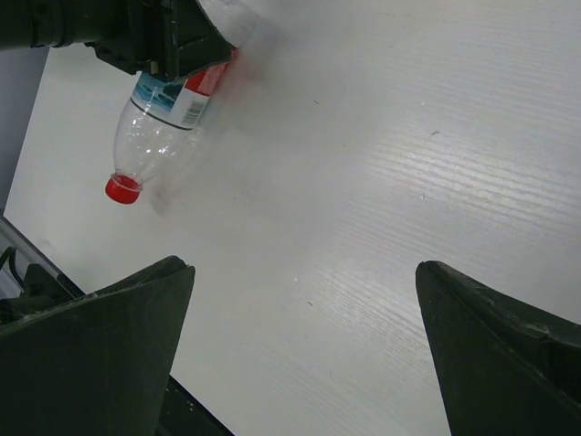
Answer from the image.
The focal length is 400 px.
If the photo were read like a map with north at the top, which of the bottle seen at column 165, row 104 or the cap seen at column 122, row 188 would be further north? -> The bottle.
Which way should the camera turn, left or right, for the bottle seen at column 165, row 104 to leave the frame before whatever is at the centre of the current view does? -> Right.
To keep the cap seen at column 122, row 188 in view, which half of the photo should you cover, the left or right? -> Right.
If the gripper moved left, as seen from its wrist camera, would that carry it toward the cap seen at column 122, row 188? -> Yes.
